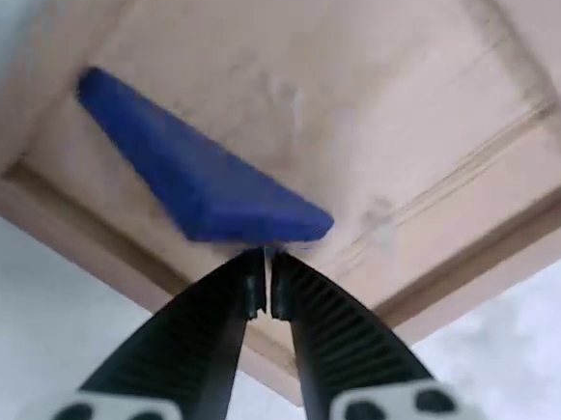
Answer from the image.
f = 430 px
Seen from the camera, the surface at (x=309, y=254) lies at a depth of 132 millimetres.
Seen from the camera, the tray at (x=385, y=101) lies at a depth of 109 millimetres.
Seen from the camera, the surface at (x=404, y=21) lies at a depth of 100 millimetres.
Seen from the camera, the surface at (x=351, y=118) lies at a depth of 112 millimetres.
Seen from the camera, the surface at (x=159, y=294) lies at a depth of 134 millimetres.
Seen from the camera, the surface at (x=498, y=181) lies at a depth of 116 millimetres.
